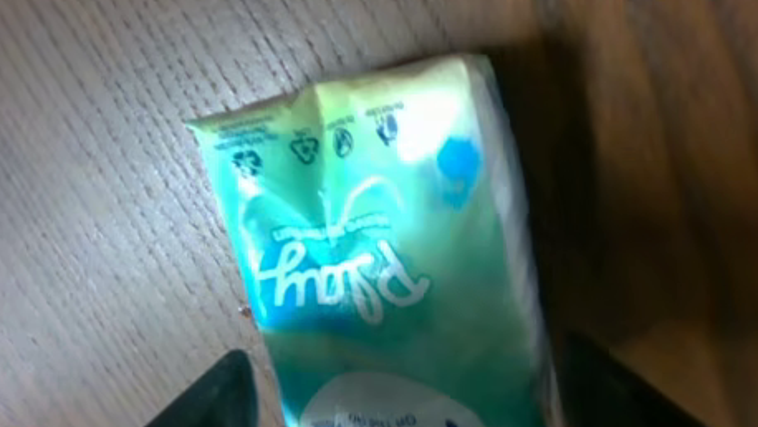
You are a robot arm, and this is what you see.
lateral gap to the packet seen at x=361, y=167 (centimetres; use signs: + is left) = 0.4
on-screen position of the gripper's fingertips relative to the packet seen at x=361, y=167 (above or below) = below
